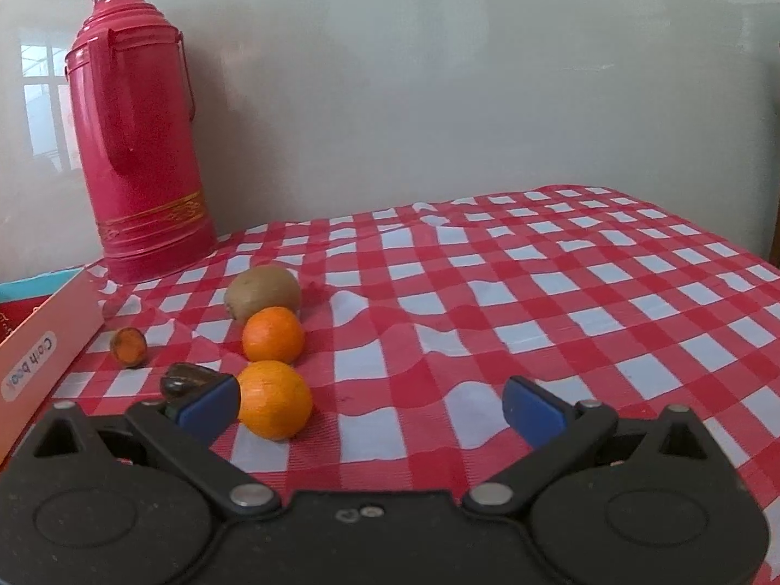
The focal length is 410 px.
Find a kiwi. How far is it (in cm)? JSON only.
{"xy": [269, 285], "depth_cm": 27.7}
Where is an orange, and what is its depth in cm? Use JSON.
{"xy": [275, 395], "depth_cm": 17.5}
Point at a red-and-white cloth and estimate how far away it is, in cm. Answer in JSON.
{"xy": [590, 292], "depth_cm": 27.9}
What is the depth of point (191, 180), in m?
0.432
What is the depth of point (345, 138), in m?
0.523
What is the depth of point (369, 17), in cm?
45.9
